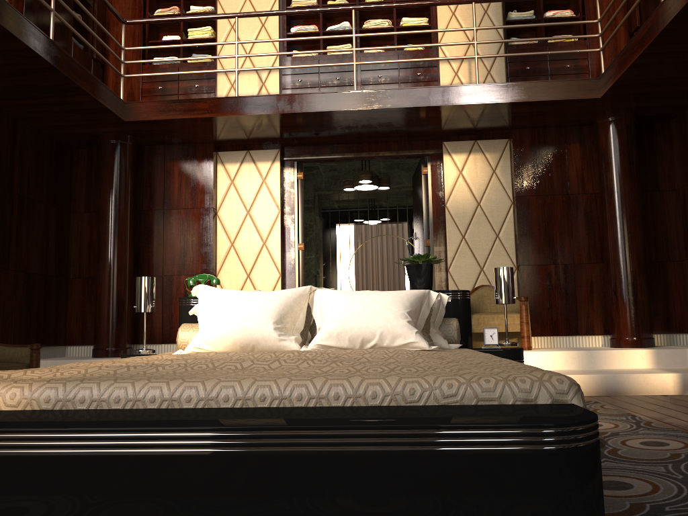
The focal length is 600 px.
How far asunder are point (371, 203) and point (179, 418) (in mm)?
6422

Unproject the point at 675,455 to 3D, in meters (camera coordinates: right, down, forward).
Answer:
(1.17, 0.70, 2.10)

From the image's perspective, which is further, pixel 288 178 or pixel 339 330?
pixel 288 178

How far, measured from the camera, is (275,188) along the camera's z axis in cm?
549

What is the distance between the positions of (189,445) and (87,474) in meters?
0.17

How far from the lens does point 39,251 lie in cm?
502

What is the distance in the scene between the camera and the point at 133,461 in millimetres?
935

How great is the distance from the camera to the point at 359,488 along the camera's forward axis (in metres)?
0.90

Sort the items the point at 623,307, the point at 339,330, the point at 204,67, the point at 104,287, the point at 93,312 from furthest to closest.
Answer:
the point at 204,67 → the point at 93,312 → the point at 104,287 → the point at 623,307 → the point at 339,330

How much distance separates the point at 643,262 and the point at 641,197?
2.35 feet

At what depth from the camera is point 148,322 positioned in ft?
17.5

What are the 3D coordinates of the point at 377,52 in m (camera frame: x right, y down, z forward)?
(0.32, -1.94, 5.64)

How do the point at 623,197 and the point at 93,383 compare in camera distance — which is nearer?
the point at 93,383

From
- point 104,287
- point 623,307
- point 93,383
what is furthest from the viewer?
point 104,287

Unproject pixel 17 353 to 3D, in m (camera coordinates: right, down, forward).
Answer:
(-2.16, 0.63, 3.95)

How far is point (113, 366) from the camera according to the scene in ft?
4.90

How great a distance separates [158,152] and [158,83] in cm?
76

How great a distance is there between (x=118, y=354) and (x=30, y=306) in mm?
798

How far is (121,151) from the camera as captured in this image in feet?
17.0

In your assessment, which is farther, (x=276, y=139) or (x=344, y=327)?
(x=276, y=139)

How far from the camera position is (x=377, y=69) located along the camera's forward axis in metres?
5.61

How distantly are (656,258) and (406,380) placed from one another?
4.64 metres

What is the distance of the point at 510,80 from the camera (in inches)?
216
